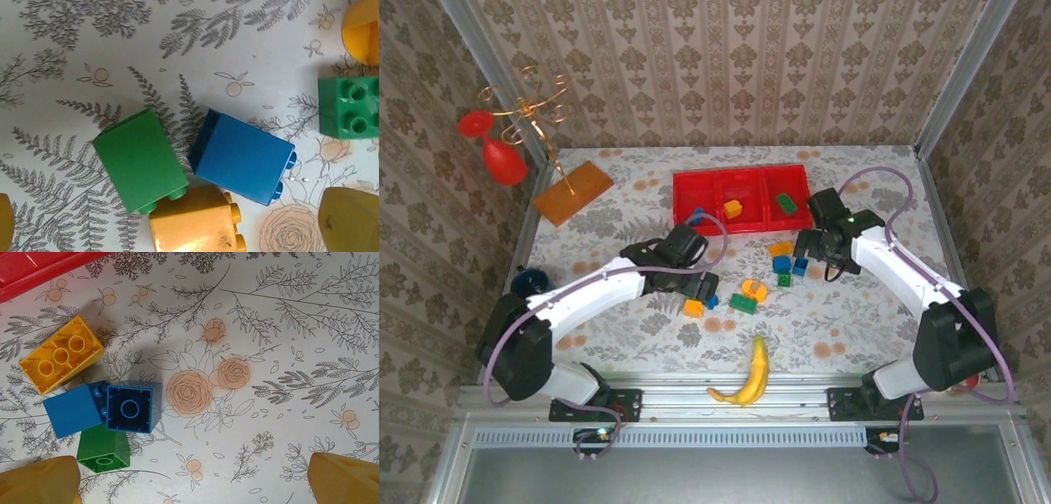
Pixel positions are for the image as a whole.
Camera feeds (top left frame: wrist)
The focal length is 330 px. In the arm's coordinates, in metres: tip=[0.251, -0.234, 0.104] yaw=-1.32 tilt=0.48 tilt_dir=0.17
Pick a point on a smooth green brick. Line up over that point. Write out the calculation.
Smooth green brick: pixel (140, 161)
Going straight down, the gripper lands at: (159, 165)
Offset right in the picture ≈ -0.009 m
Offset up in the picture ≈ 0.002 m
Picture right, in the arm's axes = (cos(yaw), sin(yaw)) = (cos(-1.32), sin(-1.32)) = (0.248, -0.969)
Picture up, in the arm's axes = (-sin(yaw), cos(yaw)) = (0.969, 0.248)
Move = offset right × picture right + offset up × picture up = -0.009 × (0.248, -0.969) + 0.002 × (0.969, 0.248) = (0.000, 0.009) m
Target = tip + move = (0.251, -0.234) + (0.000, 0.009) = (0.251, -0.225) m
Distance to move = √(0.000² + 0.009²) = 0.009 m
Lined up before moving (within 0.02 m)? 0.009 < 0.02, so yes
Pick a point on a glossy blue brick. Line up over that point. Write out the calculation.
Glossy blue brick: pixel (241, 158)
Going straight down, the gripper lands at: (159, 165)
Offset right in the picture ≈ 0.038 m
Offset up in the picture ≈ 0.003 m
Picture right, in the arm's axes = (cos(yaw), sin(yaw)) = (cos(-1.32), sin(-1.32)) = (0.248, -0.969)
Picture up, in the arm's axes = (-sin(yaw), cos(yaw)) = (0.969, 0.248)
Move = offset right × picture right + offset up × picture up = 0.038 × (0.248, -0.969) + 0.003 × (0.969, 0.248) = (0.012, -0.036) m
Target = tip + move = (0.251, -0.234) + (0.012, -0.036) = (0.263, -0.270) m
Distance to move = √(0.012² + (-0.036)²) = 0.038 m
Lined up before moving (within 0.02 m)? 0.038 ≥ 0.02, so no
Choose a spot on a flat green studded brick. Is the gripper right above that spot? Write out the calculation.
Flat green studded brick: pixel (375, 105)
Going straight down, the gripper lands at: (159, 165)
Offset right in the picture ≈ 0.110 m
Offset up in the picture ≈ 0.026 m
Picture right, in the arm's axes = (cos(yaw), sin(yaw)) = (cos(-1.32), sin(-1.32)) = (0.248, -0.969)
Picture up, in the arm's axes = (-sin(yaw), cos(yaw)) = (0.969, 0.248)
Move = offset right × picture right + offset up × picture up = 0.110 × (0.248, -0.969) + 0.026 × (0.969, 0.248) = (0.052, -0.100) m
Target = tip + move = (0.251, -0.234) + (0.052, -0.100) = (0.303, -0.334) m
Distance to move = √(0.052² + (-0.100)²) = 0.113 m
Lined up (within 0.02 m)? 0.113 ≥ 0.02, so no
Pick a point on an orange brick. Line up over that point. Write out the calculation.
Orange brick: pixel (194, 234)
Going straight down, the gripper lands at: (159, 165)
Offset right in the picture ≈ 0.016 m
Offset up in the picture ≈ -0.032 m
Picture right, in the arm's axes = (cos(yaw), sin(yaw)) = (cos(-1.32), sin(-1.32)) = (0.248, -0.969)
Picture up, in the arm's axes = (-sin(yaw), cos(yaw)) = (0.969, 0.248)
Move = offset right × picture right + offset up × picture up = 0.016 × (0.248, -0.969) + (-0.032) × (0.969, 0.248) = (-0.027, -0.023) m
Target = tip + move = (0.251, -0.234) + (-0.027, -0.023) = (0.224, -0.257) m
Distance to move = √((-0.027)² + (-0.023)²) = 0.035 m
Lined up before moving (within 0.02 m)? 0.035 ≥ 0.02, so no
